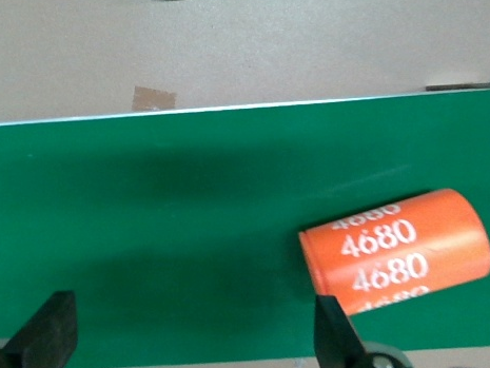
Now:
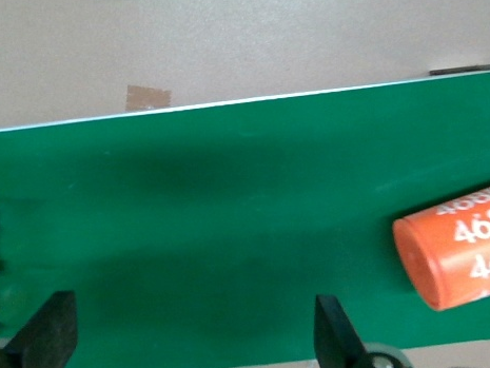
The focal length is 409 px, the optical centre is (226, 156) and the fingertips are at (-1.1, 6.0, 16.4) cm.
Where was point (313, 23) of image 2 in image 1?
[316, 35]
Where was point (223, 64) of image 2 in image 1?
[228, 70]
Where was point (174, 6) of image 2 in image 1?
[183, 13]
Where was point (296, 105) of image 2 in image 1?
[292, 114]
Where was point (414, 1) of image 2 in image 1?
[414, 19]
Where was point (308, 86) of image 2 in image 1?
[308, 96]
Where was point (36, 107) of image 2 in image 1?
[46, 102]
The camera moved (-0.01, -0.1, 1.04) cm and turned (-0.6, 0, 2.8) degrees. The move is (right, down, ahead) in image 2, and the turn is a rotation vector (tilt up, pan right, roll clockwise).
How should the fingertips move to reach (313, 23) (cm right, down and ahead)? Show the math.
In image 1: (316, 35)
Lens distortion: small
Corrected for the turn = (316, 35) rotated by (0.6, 0, -2.8) degrees = (310, 26)
Shift in x = 310 − 313 = -3 px, too small to triangulate
Depth ≈ 26.5 cm
Right of the camera = (x − centre x) × depth / focal length = (313 − 226) × 26.5 / 409 = 5.6 cm
Down from the camera = (y − centre y) × depth / focal length = (23 − 156) × 26.5 / 409 = -8.6 cm
Offset = (right, down, depth) − fingertips = (5.6, -8.6, 26.5) − (-1.1, 6.0, 16.4) = (6.7, -14.6, 10.1) cm
Would the fingertips close on that exact spot? no
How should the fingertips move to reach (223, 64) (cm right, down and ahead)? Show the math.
In image 1: (228, 70)
Lens distortion: small
Corrected for the turn = (228, 70) rotated by (0.6, 0, -2.8) degrees = (224, 66)
Shift in y = 66 − 64 = 2 px, too small to triangulate
Depth ≈ 27.0 cm
Right of the camera = (x − centre x) × depth / focal length = (223 − 226) × 27.0 / 409 = -0.2 cm
Down from the camera = (y − centre y) × depth / focal length = (64 − 156) × 27.0 / 409 = -6.1 cm
Offset = (right, down, depth) − fingertips = (-0.2, -6.1, 27.0) − (-1.1, 6.0, 16.4) = (0.9, -12.1, 10.6) cm
Would the fingertips close on that exact spot? no
